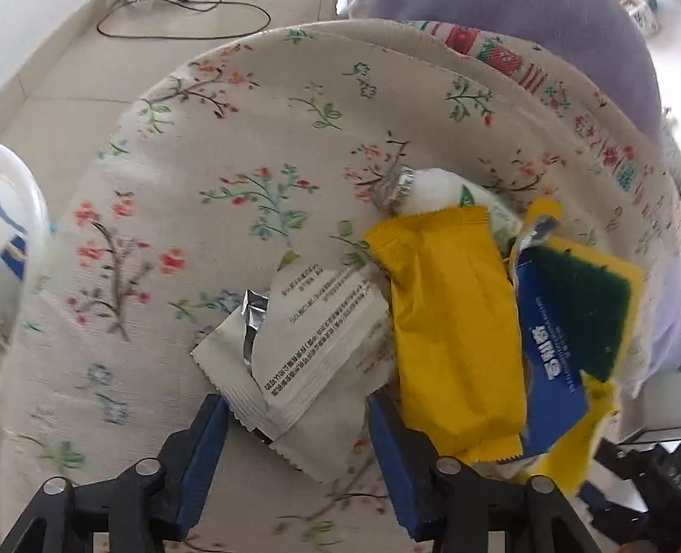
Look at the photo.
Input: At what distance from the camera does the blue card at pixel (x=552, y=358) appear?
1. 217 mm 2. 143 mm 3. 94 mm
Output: 2. 143 mm
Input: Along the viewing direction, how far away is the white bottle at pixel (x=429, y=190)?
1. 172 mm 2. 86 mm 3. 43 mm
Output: 1. 172 mm
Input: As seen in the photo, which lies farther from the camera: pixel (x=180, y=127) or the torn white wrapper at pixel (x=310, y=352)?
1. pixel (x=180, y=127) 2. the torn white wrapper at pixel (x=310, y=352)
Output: 1. pixel (x=180, y=127)
